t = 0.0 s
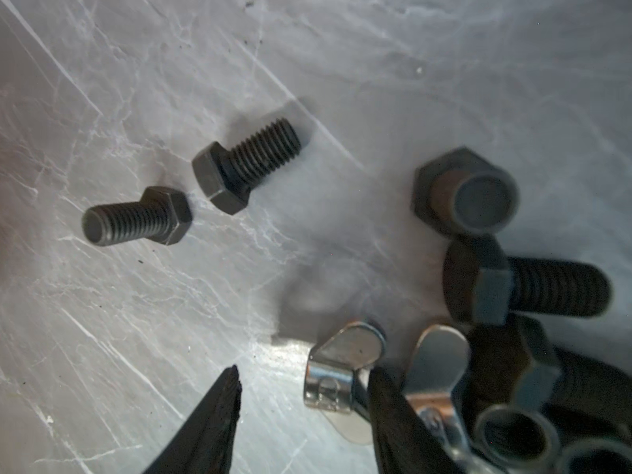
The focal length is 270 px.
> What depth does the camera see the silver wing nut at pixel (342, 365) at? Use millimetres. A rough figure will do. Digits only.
98
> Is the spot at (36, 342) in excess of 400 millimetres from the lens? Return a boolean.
False
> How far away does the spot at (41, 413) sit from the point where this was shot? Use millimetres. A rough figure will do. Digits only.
185
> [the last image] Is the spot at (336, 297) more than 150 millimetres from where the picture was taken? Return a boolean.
False
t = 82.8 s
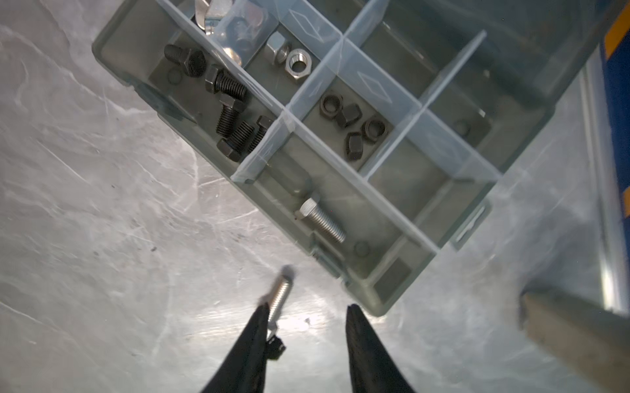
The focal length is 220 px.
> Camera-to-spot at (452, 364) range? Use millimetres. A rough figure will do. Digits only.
213
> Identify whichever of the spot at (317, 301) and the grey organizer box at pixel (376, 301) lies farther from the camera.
spot at (317, 301)
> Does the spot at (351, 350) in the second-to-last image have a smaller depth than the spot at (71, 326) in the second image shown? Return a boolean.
True
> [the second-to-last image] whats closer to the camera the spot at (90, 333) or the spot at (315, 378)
spot at (315, 378)
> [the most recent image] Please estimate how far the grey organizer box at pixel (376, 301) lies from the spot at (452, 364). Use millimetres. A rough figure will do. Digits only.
117
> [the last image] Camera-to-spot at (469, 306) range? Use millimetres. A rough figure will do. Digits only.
211
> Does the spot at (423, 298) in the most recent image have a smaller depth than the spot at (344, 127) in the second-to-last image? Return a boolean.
False
